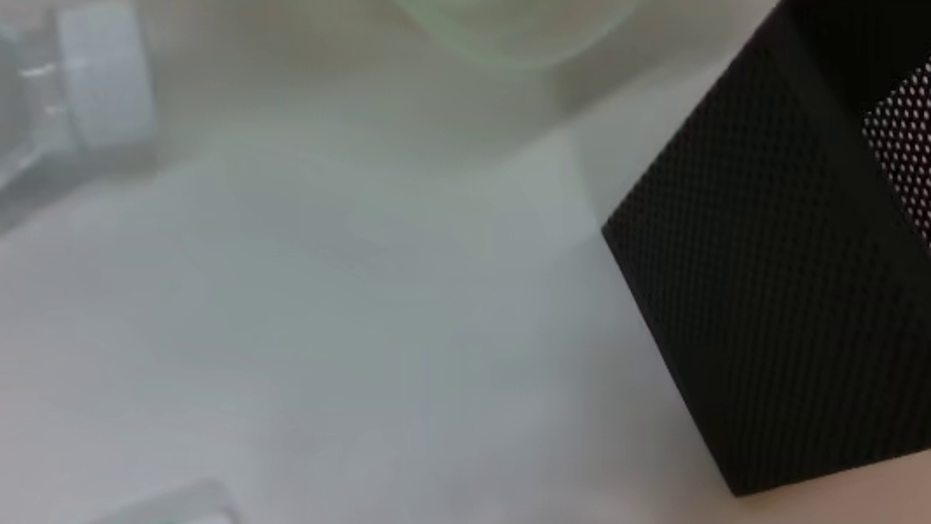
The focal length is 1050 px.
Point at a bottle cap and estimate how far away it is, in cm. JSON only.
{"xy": [105, 67], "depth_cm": 23.4}
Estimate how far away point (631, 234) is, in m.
0.24
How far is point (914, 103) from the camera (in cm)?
23.8
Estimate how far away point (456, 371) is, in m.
0.25
